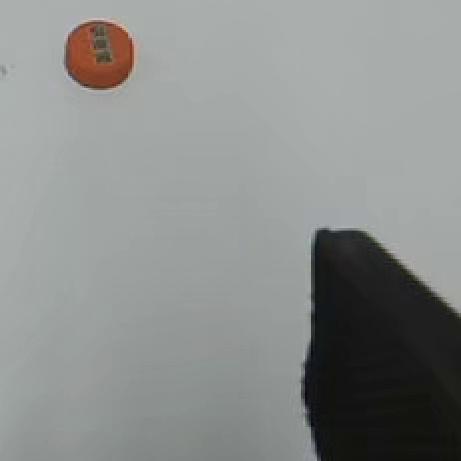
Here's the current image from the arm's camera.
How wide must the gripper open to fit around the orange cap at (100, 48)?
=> approx. 2.8 centimeters
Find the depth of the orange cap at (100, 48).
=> approx. 41.4 centimeters
